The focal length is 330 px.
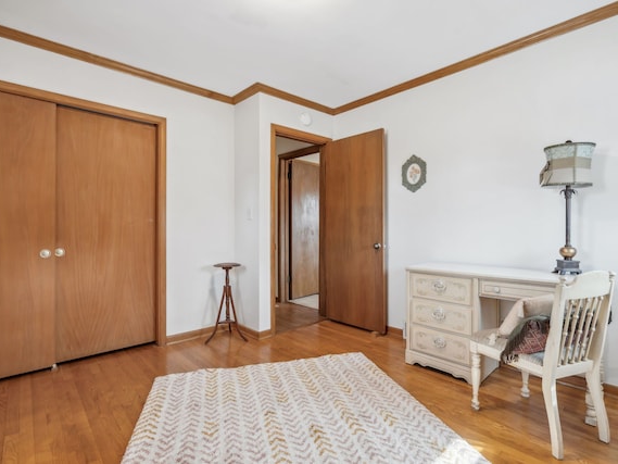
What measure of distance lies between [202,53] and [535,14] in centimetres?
241

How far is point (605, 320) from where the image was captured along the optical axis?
5.56ft

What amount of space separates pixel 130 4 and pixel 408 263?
9.78 ft

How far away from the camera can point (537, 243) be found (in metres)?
2.48

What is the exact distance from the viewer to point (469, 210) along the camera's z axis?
285 cm

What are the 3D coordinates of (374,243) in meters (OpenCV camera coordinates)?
(0.67, 0.12, 3.42)

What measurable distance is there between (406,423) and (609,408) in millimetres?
1306

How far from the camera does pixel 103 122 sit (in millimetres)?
2794

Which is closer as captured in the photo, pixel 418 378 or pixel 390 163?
pixel 418 378

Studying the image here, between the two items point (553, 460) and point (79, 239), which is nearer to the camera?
point (553, 460)

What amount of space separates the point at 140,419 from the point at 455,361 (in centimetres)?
208

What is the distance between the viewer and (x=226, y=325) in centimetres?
357

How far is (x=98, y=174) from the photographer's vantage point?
2771mm

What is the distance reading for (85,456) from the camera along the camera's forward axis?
5.19 ft

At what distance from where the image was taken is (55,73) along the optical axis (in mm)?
2509

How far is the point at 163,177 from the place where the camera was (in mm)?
3047

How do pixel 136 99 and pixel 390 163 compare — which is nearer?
pixel 136 99

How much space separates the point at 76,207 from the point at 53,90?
89cm

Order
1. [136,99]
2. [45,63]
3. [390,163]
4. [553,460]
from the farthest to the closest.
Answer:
[390,163], [136,99], [45,63], [553,460]

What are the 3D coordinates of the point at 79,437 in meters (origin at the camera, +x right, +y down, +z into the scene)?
(-1.20, 1.08, 1.73)

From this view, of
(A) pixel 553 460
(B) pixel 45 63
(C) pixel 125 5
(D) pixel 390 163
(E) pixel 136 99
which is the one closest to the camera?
(A) pixel 553 460

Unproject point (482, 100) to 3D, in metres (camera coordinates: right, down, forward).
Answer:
(1.44, -1.09, 2.78)

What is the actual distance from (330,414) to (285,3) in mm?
2515
